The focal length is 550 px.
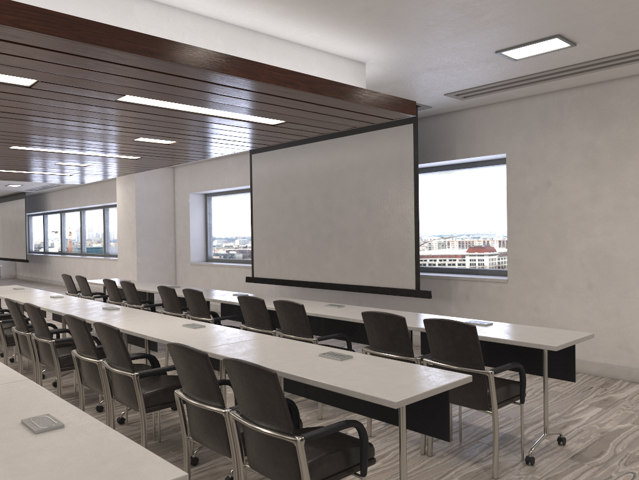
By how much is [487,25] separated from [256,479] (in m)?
3.41

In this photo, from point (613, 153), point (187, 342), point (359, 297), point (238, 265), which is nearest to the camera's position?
point (187, 342)

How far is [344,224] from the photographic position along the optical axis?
285 inches

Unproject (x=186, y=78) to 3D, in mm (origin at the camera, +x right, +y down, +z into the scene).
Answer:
(-841, -1025, 3510)

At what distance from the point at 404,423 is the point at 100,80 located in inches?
109

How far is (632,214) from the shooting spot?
532cm

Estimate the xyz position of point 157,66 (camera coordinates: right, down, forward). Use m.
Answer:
(-0.95, -1.02, 3.25)

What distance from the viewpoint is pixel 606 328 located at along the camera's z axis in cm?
551

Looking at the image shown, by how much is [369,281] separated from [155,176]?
6323mm

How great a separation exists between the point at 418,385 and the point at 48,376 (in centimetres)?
483

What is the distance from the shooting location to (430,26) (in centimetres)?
394

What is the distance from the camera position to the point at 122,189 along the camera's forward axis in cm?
1161

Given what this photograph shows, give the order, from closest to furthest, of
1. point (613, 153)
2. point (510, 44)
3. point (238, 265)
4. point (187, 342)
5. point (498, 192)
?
point (187, 342)
point (510, 44)
point (613, 153)
point (498, 192)
point (238, 265)

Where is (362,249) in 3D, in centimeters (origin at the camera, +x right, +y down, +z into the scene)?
(55, 11, 701)

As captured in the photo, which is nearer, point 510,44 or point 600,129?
point 510,44

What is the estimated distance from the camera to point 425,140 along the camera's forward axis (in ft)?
23.1

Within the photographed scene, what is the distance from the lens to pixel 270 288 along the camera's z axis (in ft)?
31.0

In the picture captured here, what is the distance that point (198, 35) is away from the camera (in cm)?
365

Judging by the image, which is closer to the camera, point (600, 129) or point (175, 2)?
point (175, 2)

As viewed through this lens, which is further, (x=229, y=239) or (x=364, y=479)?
(x=229, y=239)

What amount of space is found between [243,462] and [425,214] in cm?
548

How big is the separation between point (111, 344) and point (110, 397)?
50cm

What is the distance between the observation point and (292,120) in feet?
15.9
